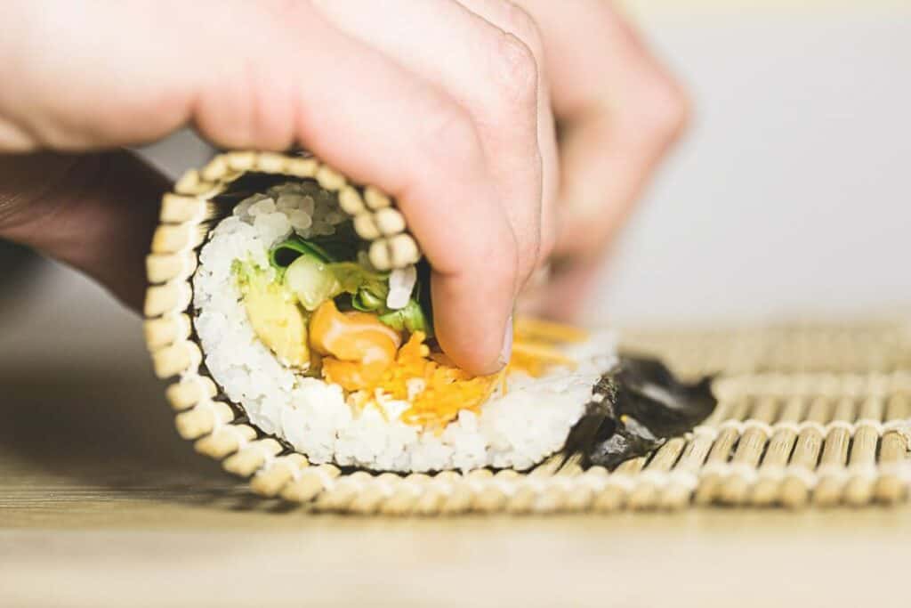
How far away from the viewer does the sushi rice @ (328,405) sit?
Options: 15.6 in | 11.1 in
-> 11.1 in
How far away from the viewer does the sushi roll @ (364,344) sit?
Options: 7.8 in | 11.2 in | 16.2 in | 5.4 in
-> 11.2 in
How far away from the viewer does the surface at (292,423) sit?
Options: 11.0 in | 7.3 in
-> 11.0 in
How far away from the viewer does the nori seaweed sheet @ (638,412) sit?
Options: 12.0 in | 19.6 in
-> 12.0 in
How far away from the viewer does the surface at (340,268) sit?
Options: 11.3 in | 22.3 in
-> 11.3 in
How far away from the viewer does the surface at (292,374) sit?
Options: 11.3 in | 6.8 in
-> 11.3 in
